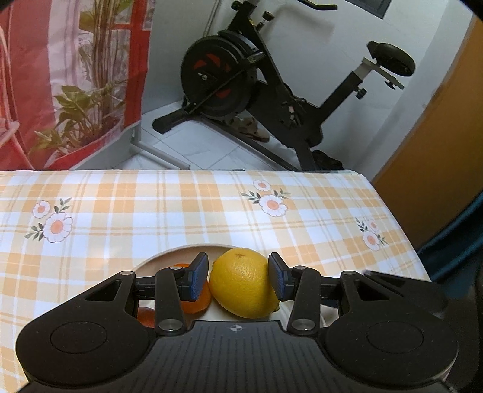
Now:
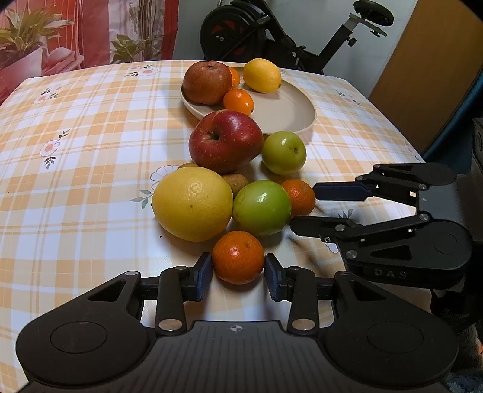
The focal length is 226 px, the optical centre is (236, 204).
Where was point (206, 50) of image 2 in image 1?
[187, 88]
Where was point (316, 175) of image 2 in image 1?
out of view
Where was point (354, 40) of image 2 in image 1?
[363, 91]
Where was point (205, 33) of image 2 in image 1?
[186, 68]
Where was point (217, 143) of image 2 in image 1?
out of view
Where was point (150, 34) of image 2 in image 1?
[109, 80]
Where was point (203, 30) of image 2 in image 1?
[184, 64]
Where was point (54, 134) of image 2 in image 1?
out of view
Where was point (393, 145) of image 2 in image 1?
hidden
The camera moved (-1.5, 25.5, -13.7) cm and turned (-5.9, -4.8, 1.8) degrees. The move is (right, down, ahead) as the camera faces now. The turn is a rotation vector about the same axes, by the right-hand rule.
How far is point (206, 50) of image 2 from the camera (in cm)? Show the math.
Match in image 1: (187, 88)
Lens distortion: too large to triangulate
Estimated depth ≈ 122.9 cm
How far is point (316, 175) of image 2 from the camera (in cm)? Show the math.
Match in image 1: out of view, so can't triangulate
Estimated depth ≈ 25.7 cm
